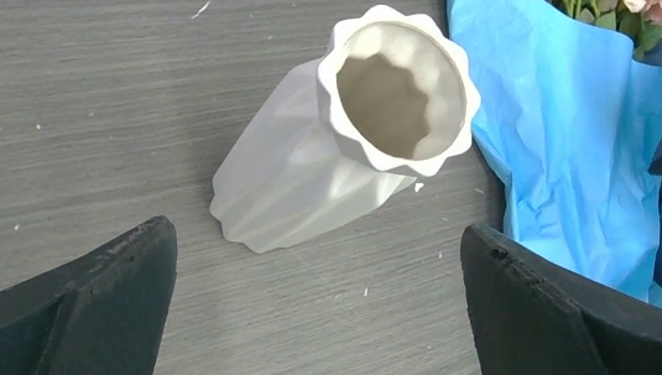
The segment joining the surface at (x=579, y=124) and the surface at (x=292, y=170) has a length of 0.362 meters.
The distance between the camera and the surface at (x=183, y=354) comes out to 0.381 meters.
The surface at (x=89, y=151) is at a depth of 0.386 meters.
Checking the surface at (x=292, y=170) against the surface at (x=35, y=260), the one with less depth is the surface at (x=292, y=170).
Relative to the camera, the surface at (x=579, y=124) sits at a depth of 0.496 meters.
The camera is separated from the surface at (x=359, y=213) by 0.260 meters.
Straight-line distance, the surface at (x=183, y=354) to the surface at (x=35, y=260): 0.120 meters.
